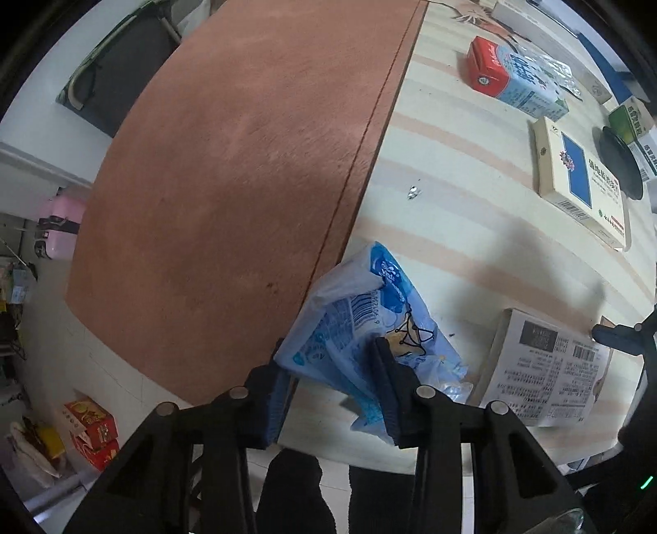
<question>What's the range from the camera to the surface at (247, 272)? Measure in millimeters.</question>
<answer>133 mm.</answer>
<question>I need to know which is nearer the camera, the surface at (227, 88) or the surface at (508, 381).</question>
<answer>The surface at (508, 381).</answer>
<question>So how far is the surface at (156, 108) from the surface at (508, 381)? Measure in millimeters.</question>
<answer>344 mm.</answer>
